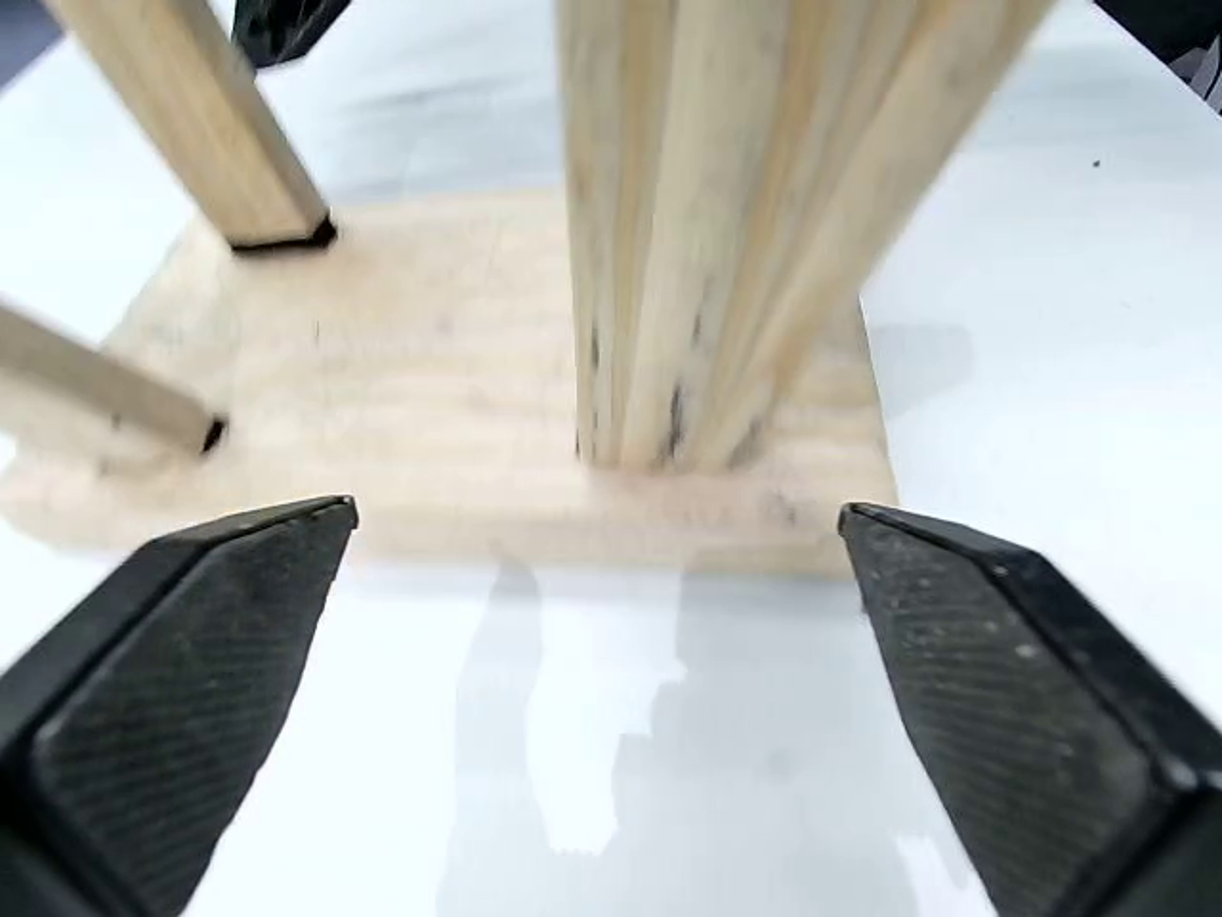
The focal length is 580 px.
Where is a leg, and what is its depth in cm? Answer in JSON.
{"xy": [163, 52], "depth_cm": 14.9}
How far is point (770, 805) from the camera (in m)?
0.116
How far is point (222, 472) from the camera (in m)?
0.152
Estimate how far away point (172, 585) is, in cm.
6.1
